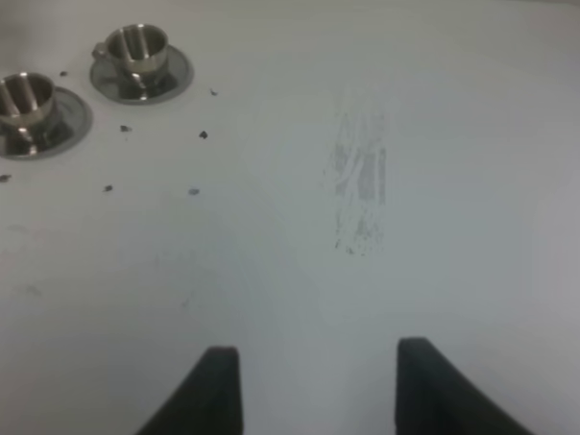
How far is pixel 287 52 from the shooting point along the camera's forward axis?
0.62 m

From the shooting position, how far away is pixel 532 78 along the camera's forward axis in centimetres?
59.2

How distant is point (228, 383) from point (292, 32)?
23.14 inches

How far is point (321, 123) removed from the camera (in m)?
0.54

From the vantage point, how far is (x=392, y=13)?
2.192ft

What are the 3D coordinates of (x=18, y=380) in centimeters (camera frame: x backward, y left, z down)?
(-37.1, 17.3, 10.4)

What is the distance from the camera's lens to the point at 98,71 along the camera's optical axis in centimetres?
56.7

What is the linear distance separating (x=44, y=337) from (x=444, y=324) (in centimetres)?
27.3

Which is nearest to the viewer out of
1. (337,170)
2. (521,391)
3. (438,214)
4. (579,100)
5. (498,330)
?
(521,391)

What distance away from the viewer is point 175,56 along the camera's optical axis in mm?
590

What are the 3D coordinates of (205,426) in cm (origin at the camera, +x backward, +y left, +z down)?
(-8.7, 1.3, 3.1)

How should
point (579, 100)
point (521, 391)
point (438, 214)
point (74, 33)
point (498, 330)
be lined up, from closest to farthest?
point (521, 391) → point (498, 330) → point (438, 214) → point (579, 100) → point (74, 33)

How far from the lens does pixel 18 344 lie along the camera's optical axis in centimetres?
38.8

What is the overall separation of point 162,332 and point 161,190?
0.14m

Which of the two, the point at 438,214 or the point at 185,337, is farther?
the point at 438,214

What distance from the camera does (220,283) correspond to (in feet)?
1.39

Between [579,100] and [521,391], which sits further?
[579,100]

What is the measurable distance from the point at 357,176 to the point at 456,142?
0.336 ft

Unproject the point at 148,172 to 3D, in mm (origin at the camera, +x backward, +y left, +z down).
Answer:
(-496, 121, -38)

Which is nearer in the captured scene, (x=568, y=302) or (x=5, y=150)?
(x=568, y=302)

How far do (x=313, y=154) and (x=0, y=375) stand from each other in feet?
0.97

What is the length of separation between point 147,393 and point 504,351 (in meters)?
0.24

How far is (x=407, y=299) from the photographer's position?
0.42m
